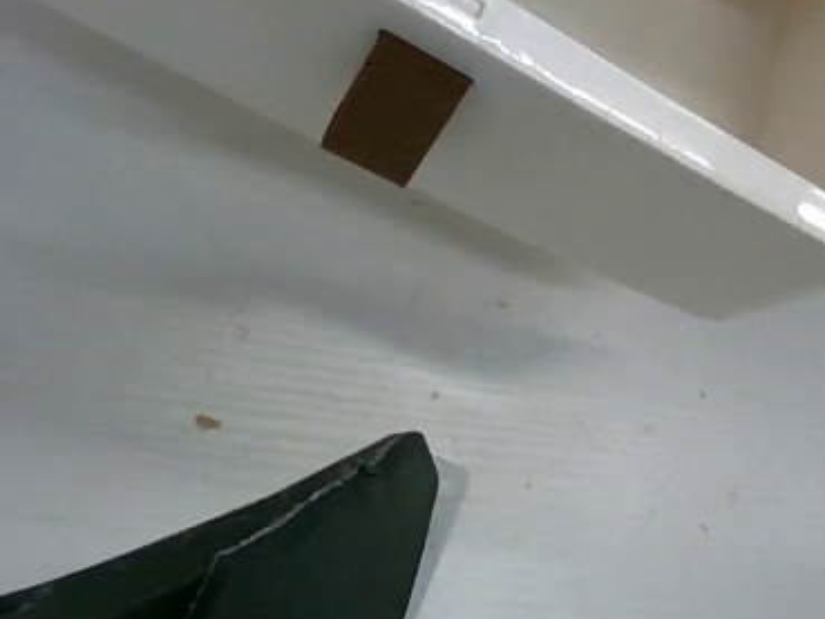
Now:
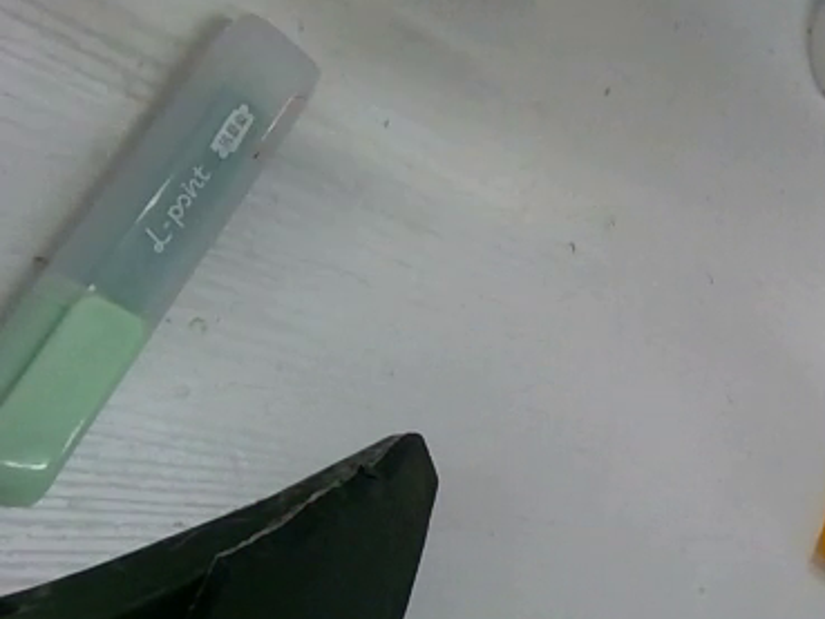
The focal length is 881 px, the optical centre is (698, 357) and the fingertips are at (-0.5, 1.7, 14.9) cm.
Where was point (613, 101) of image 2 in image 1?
[711, 400]
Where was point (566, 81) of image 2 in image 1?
[666, 400]
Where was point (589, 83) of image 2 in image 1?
[686, 394]
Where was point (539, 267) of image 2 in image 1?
[677, 551]
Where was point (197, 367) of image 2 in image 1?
out of view
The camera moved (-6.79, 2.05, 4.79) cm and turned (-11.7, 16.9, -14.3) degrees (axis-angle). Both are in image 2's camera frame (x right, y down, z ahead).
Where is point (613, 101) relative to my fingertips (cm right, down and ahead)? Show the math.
Same point in image 1: (711, 400)
Lens distortion: small
With the camera's turn undone = (711, 400) rotated by (11.7, -16.9, 14.3) degrees = (457, 186)
Parallax in x = 457 − 613 = -156 px
Pixels from centre = 457 − 698 = -241 px
Depth = (focal length × move right − pixels from centre × move ahead) / parallax = (881 × (-6.79) − (-241) × 4.79) / (-156) = (-5981.99 − (-1154.39)) / (-156) = -4827.6 / (-156) = 30.9 cm
Right of the camera = (x − centre x) × depth / focal length = (613 − 698) × 30.9 / 881 = -3.0 cm
Down from the camera = (y − centre y) × depth / focal length = (101 − 357) × 30.9 / 881 = -9.0 cm
Offset = (right, down, depth) − fingertips = (-3.0, -9.0, 30.9) − (-0.5, 1.7, 14.9) = (-2.5, -10.7, 16.0) cm
Would closing now pinch that exact spot? no
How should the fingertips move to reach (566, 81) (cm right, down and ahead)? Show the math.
Same point in image 1: (666, 400)
Lens distortion: small
With the camera's turn undone = (666, 400) rotated by (11.7, -16.9, 14.3) degrees = (408, 173)
Parallax in x = 408 − 566 = -158 px
Pixels from centre = 408 − 698 = -290 px
Depth = (focal length × move right − pixels from centre × move ahead) / parallax = (881 × (-6.79) − (-290) × 4.79) / (-158) = (-5981.99 − (-1389.1)) / (-158) = -4592.89 / (-158) = 29.1 cm
Right of the camera = (x − centre x) × depth / focal length = (566 − 698) × 29.1 / 881 = -4.4 cm
Down from the camera = (y − centre y) × depth / focal length = (81 − 357) × 29.1 / 881 = -9.1 cm
Offset = (right, down, depth) − fingertips = (-4.4, -9.1, 29.1) − (-0.5, 1.7, 14.9) = (-3.9, -10.8, 14.2) cm
Would closing now pinch that exact spot? no
